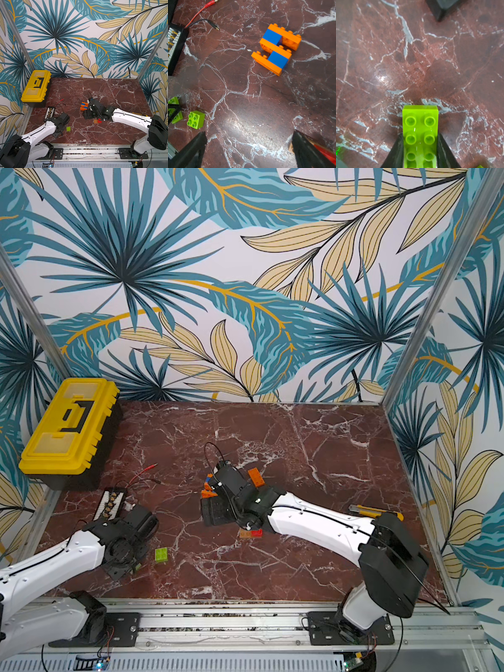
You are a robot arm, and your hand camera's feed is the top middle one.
Operator: How far forward of the tool tip is the small lime brick at x=195, y=119, along the tool axis?
Options: 67 millimeters | 107 millimeters
Robot: 107 millimeters
Operator: pointing at the board at x=171, y=49: required horizontal and vertical move
Options: left 232 millimeters, then down 35 millimeters | right 232 millimeters, then up 35 millimeters | left 232 millimeters, then up 35 millimeters | right 232 millimeters, then down 35 millimeters
Robot: left 232 millimeters, then up 35 millimeters
Operator: Camera view: the small lime brick at x=195, y=119 left or right of the gripper?
Options: right | left
Robot: left
Operator: I need the approach-axis distance from the fingertips to the board at x=171, y=49.
Options: 116 millimeters | 237 millimeters
Robot: 237 millimeters
